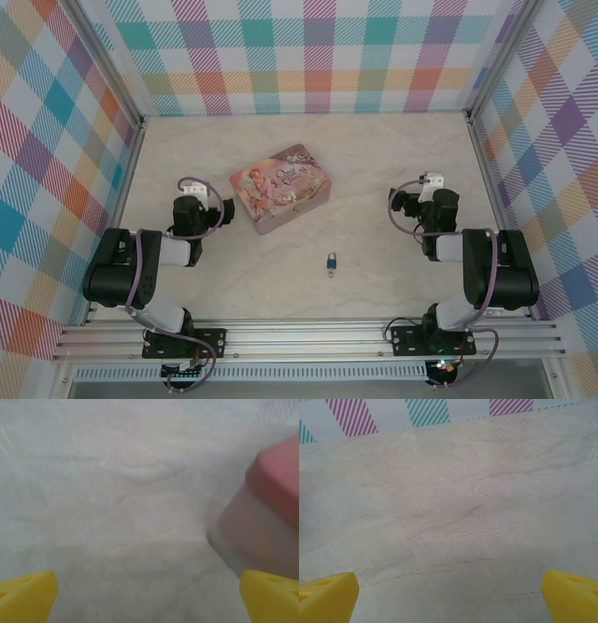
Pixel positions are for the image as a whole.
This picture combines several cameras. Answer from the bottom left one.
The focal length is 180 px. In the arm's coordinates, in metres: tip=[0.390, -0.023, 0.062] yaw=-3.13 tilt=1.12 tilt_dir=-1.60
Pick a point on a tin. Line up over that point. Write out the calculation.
Tin: at (266, 520)
Where the gripper would land: (142, 601)
Gap right in the image ≈ 0.064 m
Gap up in the image ≈ 0.029 m
Image right, in the arm's axes = (cos(yaw), sin(yaw)) = (cos(-3.13), sin(-3.13)) = (-1.000, -0.012)
Image up, in the arm's axes = (-sin(yaw), cos(yaw)) = (0.012, -1.000)
Move = gap right × image right + gap up × image up = 0.064 × (-1.000, -0.012) + 0.029 × (0.012, -1.000) = (-0.064, -0.030) m
Goal = tip + move = (0.390, -0.023) + (-0.064, -0.030) = (0.326, -0.053) m
Distance to move = √((-0.064)² + (-0.030)²) = 0.071 m
Already lined up (within 0.02 m)? 0.071 ≥ 0.02, so no
